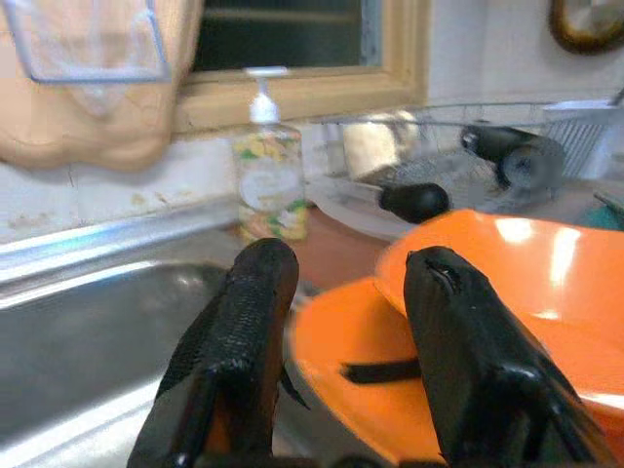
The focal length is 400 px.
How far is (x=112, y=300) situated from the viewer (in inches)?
15.39

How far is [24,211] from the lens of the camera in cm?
41.6

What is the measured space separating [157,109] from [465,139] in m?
0.438

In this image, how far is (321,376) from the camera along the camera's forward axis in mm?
203

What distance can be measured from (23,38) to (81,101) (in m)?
0.071

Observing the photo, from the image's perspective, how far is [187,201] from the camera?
0.514 m

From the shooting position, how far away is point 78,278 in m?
0.383

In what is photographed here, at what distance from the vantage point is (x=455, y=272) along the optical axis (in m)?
0.081

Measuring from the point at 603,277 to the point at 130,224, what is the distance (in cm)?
45.9

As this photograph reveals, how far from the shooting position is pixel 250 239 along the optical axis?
44.9 cm

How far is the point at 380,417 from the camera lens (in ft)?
0.600

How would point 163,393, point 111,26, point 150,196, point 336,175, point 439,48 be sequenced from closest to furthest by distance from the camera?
point 163,393
point 111,26
point 150,196
point 336,175
point 439,48

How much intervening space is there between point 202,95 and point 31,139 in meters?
0.207

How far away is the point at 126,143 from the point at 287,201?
7.54 inches

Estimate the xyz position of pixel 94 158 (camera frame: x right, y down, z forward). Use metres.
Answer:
(-0.241, -0.082, 0.429)

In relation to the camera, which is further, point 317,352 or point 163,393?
point 317,352

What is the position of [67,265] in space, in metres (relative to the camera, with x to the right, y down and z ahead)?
(-0.261, 0.034, 0.414)

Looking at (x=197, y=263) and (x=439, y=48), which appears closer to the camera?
(x=197, y=263)

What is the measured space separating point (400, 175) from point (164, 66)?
31.2 cm

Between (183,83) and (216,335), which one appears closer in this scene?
(216,335)

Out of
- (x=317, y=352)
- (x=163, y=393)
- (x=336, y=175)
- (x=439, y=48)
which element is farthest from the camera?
(x=439, y=48)

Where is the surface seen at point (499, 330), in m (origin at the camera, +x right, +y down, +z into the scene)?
(0.031, 0.016, 0.066)

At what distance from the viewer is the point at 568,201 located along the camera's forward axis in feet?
1.585
